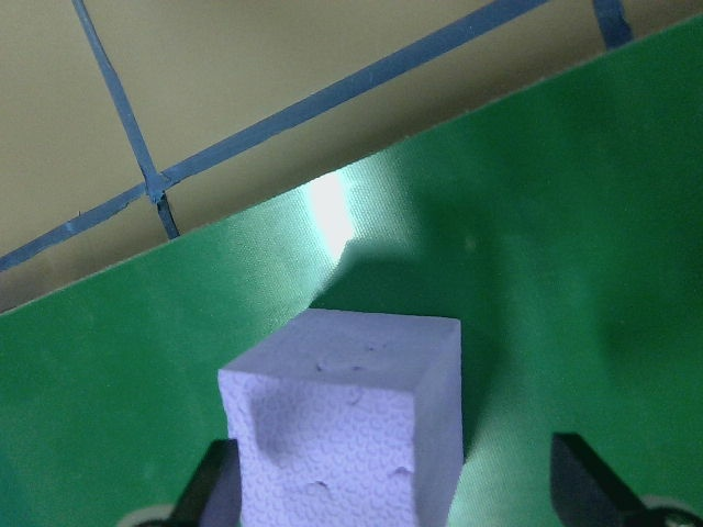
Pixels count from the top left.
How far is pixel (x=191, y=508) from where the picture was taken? 11.1 centimetres
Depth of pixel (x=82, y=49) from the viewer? 28.7 centimetres
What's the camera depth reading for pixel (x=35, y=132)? 31.4 centimetres
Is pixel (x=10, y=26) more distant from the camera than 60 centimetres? no
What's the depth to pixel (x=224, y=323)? 21.0 centimetres
